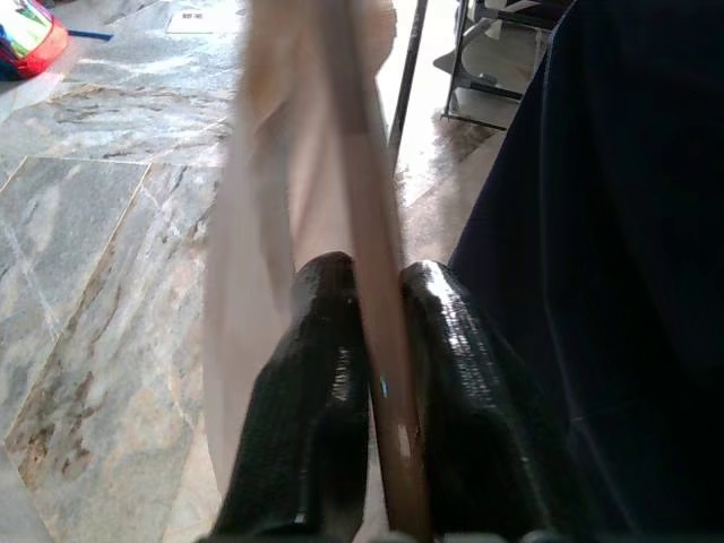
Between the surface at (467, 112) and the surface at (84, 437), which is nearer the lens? The surface at (84, 437)
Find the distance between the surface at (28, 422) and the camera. Around 0.770 meters
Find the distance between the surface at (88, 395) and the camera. Around 0.795 meters
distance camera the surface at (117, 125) Around 1.183 meters
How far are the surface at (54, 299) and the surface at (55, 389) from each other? Around 0.190 meters
